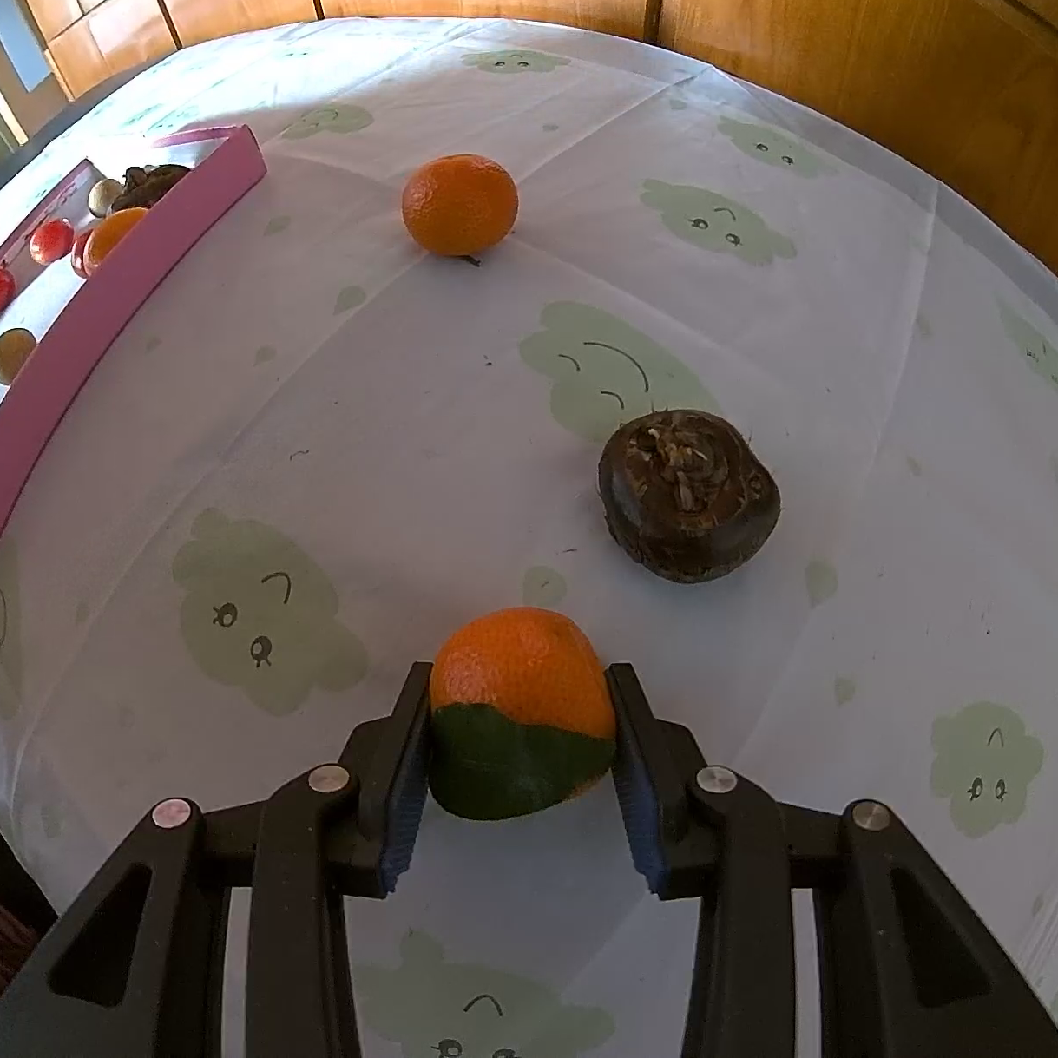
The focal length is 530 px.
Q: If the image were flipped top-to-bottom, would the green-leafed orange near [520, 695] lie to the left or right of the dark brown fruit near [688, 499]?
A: Left
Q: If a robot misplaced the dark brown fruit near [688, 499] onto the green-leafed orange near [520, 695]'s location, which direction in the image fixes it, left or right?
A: Right
